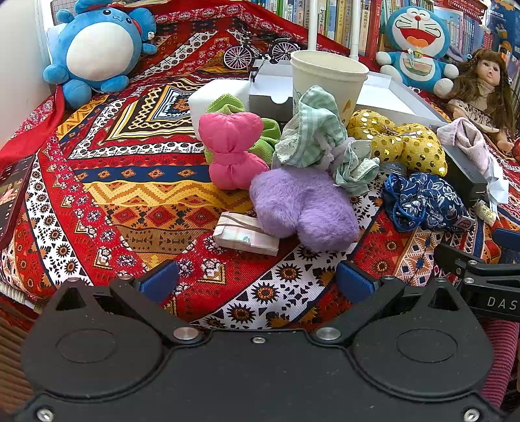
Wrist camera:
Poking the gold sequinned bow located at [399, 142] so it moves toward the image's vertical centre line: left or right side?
right
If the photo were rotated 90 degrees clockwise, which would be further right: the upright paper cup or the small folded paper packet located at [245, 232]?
the upright paper cup
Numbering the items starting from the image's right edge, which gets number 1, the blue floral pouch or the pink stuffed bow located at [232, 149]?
the blue floral pouch
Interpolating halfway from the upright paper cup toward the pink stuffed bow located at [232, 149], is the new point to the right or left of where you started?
left
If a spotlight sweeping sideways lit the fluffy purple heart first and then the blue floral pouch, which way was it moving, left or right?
right
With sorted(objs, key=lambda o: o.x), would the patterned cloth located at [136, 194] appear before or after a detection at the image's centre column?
before
